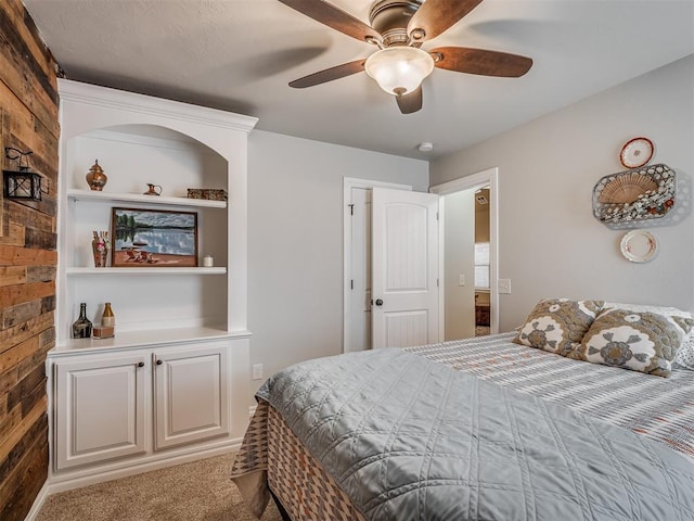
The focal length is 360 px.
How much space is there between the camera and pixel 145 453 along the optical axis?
2.25 meters

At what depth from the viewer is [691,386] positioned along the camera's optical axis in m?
1.49

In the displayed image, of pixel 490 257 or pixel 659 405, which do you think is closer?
pixel 659 405

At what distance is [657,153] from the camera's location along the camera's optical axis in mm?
2117

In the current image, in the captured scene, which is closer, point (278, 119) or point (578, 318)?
point (578, 318)

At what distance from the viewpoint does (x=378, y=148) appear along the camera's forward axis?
3547mm

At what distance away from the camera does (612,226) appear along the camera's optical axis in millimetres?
2336

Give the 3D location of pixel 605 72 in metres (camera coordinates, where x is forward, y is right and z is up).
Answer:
(2.15, 1.54, 1.12)

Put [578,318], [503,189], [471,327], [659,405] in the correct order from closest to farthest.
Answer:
[659,405] < [578,318] < [503,189] < [471,327]

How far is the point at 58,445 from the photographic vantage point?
2.03m

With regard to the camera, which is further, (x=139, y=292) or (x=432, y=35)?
(x=139, y=292)

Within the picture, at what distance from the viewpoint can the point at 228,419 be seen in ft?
8.16

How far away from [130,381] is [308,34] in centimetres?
221

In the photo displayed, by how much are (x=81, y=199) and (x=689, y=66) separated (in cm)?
369

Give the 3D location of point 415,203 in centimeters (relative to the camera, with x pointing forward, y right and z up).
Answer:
(368, 70, 58)

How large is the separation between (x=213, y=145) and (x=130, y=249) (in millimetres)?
941

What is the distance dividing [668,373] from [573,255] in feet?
3.58

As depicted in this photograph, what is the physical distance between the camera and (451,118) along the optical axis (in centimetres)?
282

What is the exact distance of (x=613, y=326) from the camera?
6.12 feet

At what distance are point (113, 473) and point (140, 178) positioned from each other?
1963 mm

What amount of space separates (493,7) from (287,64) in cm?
110

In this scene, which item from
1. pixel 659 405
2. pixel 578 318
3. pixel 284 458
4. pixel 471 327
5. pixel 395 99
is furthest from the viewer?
pixel 471 327

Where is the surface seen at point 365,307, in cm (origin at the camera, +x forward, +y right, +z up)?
(358, 19, -47)
